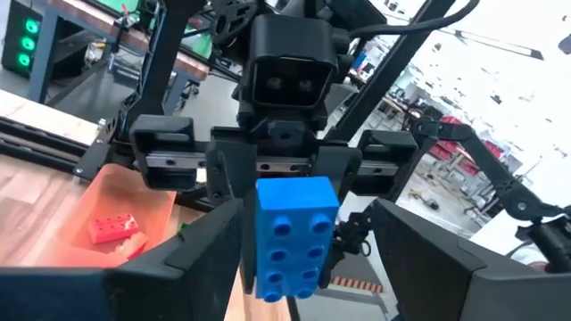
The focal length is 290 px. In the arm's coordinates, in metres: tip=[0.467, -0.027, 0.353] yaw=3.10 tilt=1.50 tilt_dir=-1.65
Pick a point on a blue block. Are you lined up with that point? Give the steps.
Blue block: at (298, 203)
Where the gripper would land if it went straight down: (308, 221)
Offset right in the image ≈ -0.006 m
Offset up in the image ≈ 0.005 m
Image right, in the arm's axes = (cos(yaw), sin(yaw)) = (cos(3.10), sin(3.10)) = (-0.999, 0.042)
Image up, in the arm's axes = (-sin(yaw), cos(yaw)) = (-0.042, -0.999)
Move = offset right · image right + offset up · image up = -0.006 · (-0.999, 0.042) + 0.005 · (-0.042, -0.999) = (0.006, -0.005) m
New position = tip + move = (0.467, -0.027) + (0.006, -0.005) = (0.473, -0.032) m
Length of the move = √(0.006² + (-0.005)²) = 0.008 m
Lined up (within 0.02 m)? 0.008 < 0.02, so yes
